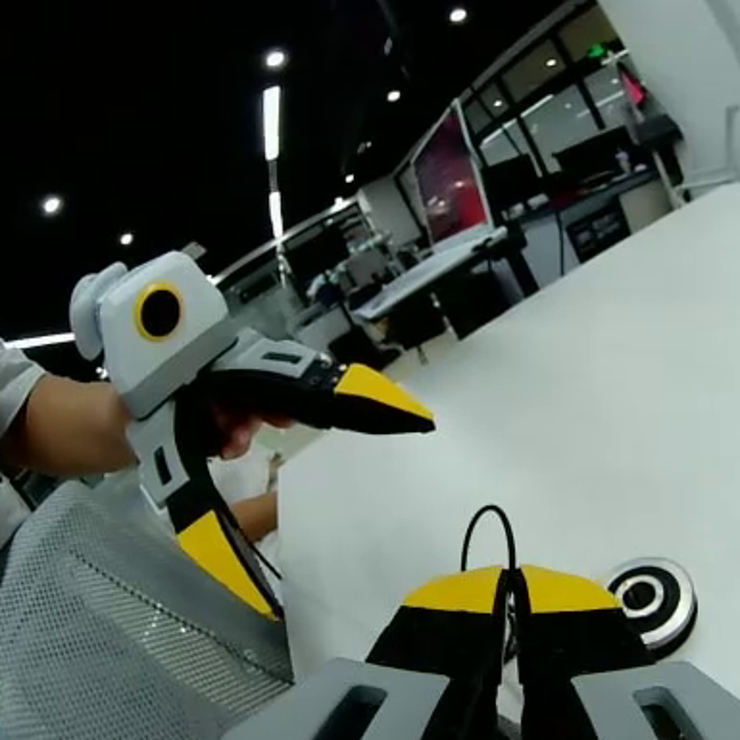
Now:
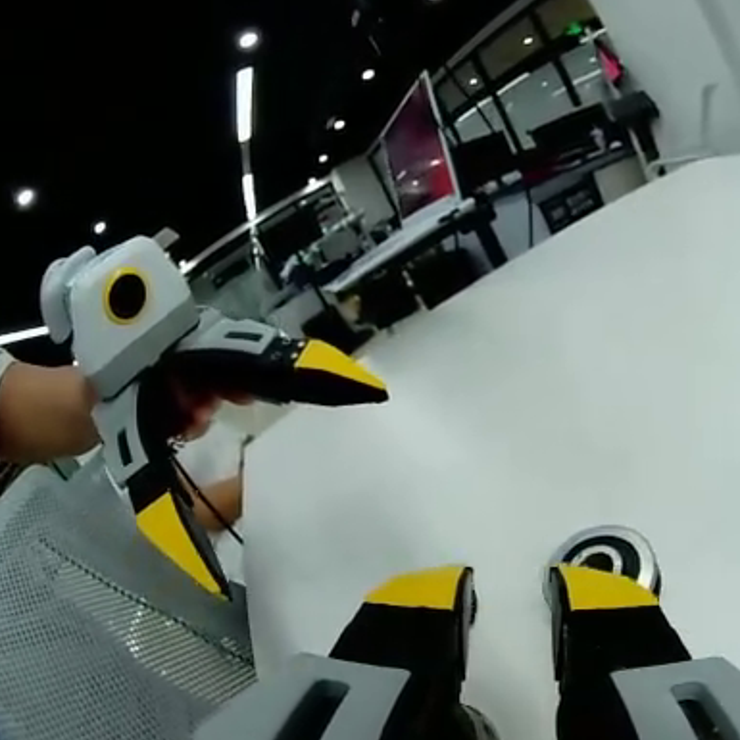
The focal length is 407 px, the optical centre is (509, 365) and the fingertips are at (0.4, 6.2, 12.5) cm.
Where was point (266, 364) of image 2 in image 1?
[305, 387]
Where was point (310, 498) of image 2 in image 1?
[349, 521]
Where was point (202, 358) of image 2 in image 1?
[240, 378]
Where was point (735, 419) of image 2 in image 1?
out of view
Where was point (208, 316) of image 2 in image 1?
[245, 336]
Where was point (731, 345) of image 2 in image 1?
out of view
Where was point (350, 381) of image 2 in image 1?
[394, 409]
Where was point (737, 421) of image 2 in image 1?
out of view
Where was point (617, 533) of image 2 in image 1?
[659, 564]
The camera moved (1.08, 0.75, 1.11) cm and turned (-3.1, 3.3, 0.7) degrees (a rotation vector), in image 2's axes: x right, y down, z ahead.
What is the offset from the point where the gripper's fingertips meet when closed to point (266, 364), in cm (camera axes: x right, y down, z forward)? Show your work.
In image 1: (305, 387)
Lens distortion: too large to triangulate
Depth by eye ~ 17.1 cm
Right of the camera ~ -11.7 cm
Down from the camera ~ -0.1 cm
Offset = (right, down, depth) - fingertips = (-11.7, -0.1, 17.1) - (0.4, 6.2, 12.5) = (-12.1, -6.3, 4.6) cm
If I closed now, would that point be between the fingertips? no
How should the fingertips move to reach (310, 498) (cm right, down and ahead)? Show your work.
In image 1: (349, 521)
Lens distortion: too large to triangulate
Depth by eye ~ 28.0 cm
Right of the camera ~ -15.6 cm
Down from the camera ~ 10.5 cm
Offset = (right, down, depth) - fingertips = (-15.6, 10.5, 28.0) - (0.4, 6.2, 12.5) = (-16.0, 4.3, 15.5) cm
If I closed now, would that point be between the fingertips? no
